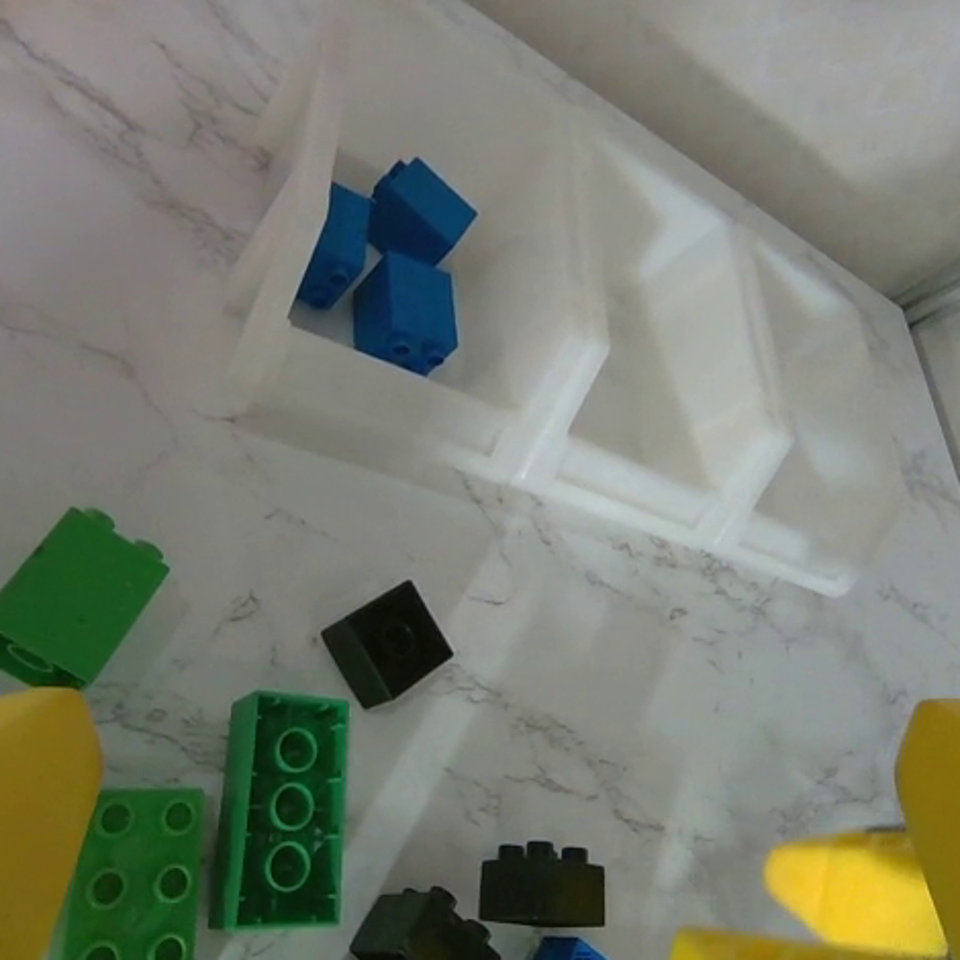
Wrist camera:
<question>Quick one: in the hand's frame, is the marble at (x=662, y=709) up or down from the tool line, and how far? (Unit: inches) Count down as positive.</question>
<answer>7.9</answer>
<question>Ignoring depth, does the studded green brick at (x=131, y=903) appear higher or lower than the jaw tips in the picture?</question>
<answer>lower</answer>
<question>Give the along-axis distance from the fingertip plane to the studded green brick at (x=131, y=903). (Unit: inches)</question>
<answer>2.0</answer>
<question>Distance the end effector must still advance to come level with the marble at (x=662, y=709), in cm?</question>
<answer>20.6</answer>
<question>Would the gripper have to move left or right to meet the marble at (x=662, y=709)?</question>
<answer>right</answer>
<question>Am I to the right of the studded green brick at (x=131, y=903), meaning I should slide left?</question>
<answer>yes</answer>
